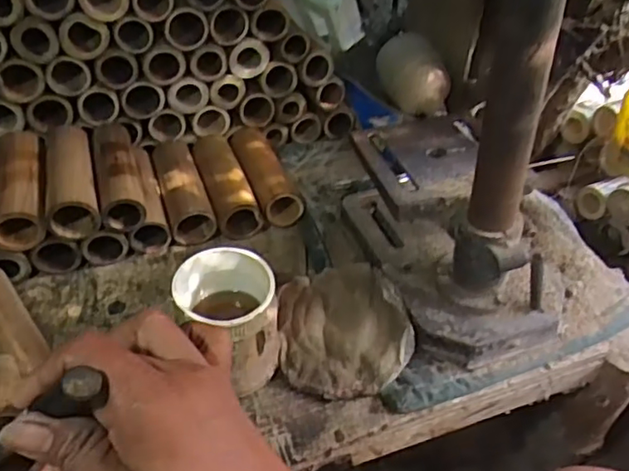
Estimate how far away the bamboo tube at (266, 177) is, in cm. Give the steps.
Edge pixels: (243, 127), (292, 225)
Real size ≈ 15.2 cm
Size in the image = √((292 − 243)² + (225 − 127)²) = 110 px
Focal length ≈ 600 px
Distance = focal length × real size ÷ size in the image = 600 × 15.2 ÷ 110 = 82.9 cm
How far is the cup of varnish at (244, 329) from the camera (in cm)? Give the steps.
Edge pixels: (239, 247), (239, 396)
Real size ≈ 14.8 cm
Size in the image = 396 − 247 = 149 px
Distance = focal length × real size ÷ size in the image = 600 × 14.8 ÷ 149 = 59.6 cm
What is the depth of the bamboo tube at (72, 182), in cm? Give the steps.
Edge pixels: (59, 126), (77, 239)
Real size ≈ 14.2 cm
Size in the image = √((77 − 59)² + (239 − 126)²) = 114 px
Distance = focal length × real size ÷ size in the image = 600 × 14.2 ÷ 114 = 74.7 cm
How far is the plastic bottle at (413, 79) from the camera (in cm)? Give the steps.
Edge pixels: (411, 32), (411, 115)
Real size ≈ 12.9 cm
Size in the image = 115 − 32 = 83 px
Distance = focal length × real size ÷ size in the image = 600 × 12.9 ÷ 83 = 93.3 cm
